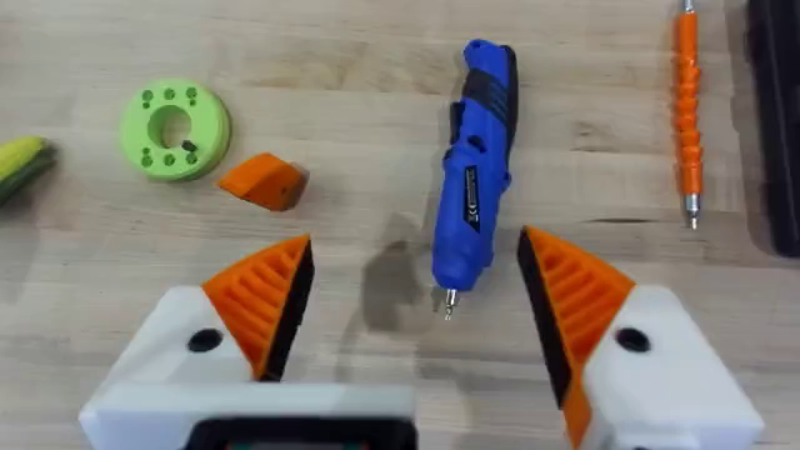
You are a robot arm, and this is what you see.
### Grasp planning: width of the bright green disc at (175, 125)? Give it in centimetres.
9.2 centimetres

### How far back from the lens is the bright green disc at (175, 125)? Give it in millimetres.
407 millimetres

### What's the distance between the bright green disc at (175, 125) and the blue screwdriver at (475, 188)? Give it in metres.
0.271 metres

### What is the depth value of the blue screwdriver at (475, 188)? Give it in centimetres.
35.0 centimetres

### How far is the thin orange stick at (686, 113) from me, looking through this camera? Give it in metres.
0.383 metres

